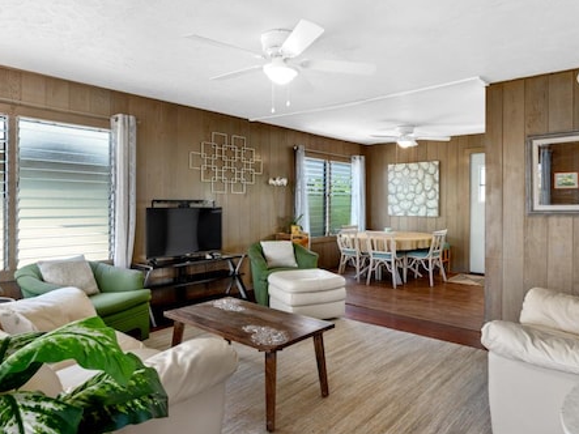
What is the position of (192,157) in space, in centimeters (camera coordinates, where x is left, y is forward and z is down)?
(119, 499, -75)

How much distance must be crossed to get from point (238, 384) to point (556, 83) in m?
3.60

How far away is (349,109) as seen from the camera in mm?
4923

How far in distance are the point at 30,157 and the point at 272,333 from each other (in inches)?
116

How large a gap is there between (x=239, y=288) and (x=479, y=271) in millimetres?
4231

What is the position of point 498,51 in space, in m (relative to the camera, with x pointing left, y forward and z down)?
(-1.62, 2.92, -1.28)

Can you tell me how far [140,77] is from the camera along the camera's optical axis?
3799 mm

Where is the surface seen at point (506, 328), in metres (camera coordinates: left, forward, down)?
(-1.07, 1.92, 0.55)

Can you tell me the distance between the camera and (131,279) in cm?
373

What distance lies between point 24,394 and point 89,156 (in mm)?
3839

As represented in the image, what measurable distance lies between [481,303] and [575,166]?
7.09ft

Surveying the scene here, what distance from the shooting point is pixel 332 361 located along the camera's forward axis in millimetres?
3210

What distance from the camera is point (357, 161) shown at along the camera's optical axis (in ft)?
25.2

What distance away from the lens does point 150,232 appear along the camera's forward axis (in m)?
4.43

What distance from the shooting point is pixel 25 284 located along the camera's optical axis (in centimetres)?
332

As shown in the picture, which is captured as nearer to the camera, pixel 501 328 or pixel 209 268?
pixel 501 328

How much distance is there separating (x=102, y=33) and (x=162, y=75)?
0.93 m

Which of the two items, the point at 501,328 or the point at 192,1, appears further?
the point at 192,1

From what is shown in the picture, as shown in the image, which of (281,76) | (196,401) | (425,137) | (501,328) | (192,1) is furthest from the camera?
(425,137)

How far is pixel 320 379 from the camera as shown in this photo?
2.64 metres

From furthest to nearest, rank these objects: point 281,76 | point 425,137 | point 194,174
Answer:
point 425,137 > point 194,174 > point 281,76

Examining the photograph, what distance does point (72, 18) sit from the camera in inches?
101

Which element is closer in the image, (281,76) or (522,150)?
(281,76)
